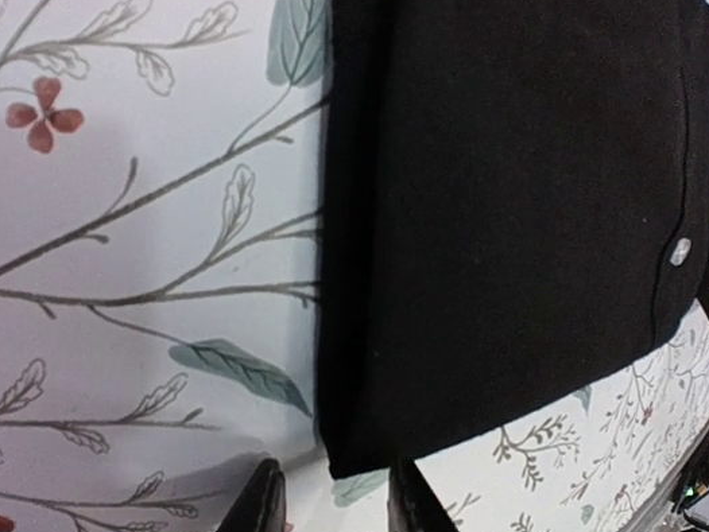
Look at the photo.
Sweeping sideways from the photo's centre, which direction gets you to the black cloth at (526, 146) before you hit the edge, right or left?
Right.

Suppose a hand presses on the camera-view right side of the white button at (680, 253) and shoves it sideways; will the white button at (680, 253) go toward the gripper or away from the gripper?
Toward the gripper.

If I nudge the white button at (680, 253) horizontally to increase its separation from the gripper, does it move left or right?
Right.

